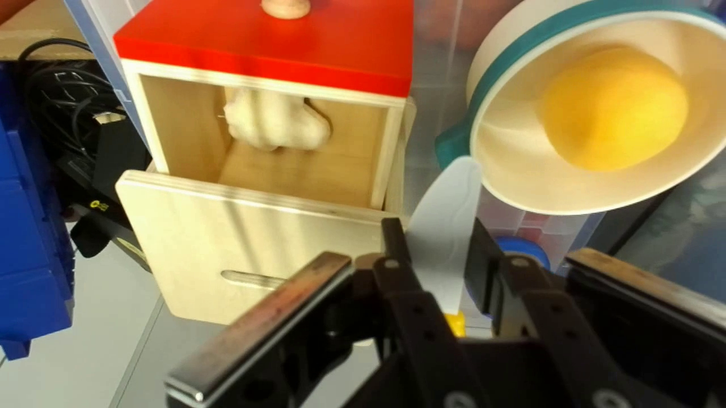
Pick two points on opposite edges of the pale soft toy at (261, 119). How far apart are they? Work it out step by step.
Physical span ≈ 6.3 cm
Edge pixels: (225, 116), (329, 126)
Span in pixels = √((329 − 225)² + (126 − 116)²) = 104 px
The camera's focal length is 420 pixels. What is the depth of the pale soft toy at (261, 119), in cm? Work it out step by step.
Distance from the camera = focal length × physical span / span in pixels = 420 × 6.3 / 104 = 25.4 cm
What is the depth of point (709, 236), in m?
0.338
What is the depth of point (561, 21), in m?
0.181
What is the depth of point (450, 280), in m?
0.163
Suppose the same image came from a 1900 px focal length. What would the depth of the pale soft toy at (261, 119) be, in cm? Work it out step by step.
Distance from the camera = focal length × physical span / span in pixels = 1900 × 6.3 / 104 = 115.1 cm
